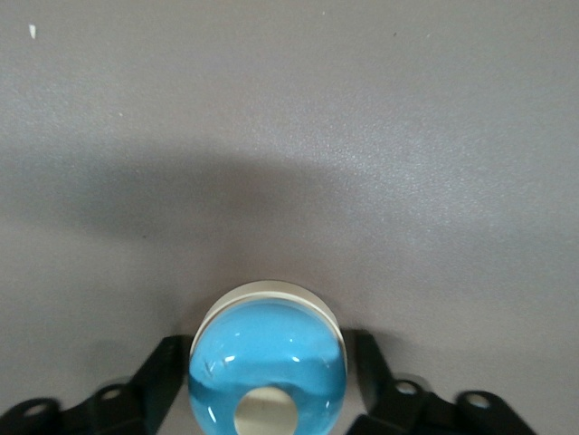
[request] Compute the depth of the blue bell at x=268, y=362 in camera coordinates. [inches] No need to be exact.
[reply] approximately 4 in
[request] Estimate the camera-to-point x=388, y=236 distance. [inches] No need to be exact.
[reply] approximately 6 in
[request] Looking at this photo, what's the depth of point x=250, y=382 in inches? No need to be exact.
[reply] approximately 4 in
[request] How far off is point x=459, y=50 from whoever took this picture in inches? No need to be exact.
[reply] approximately 5 in
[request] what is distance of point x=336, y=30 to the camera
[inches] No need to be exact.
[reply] approximately 5 in
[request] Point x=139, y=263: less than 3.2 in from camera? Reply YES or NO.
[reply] NO
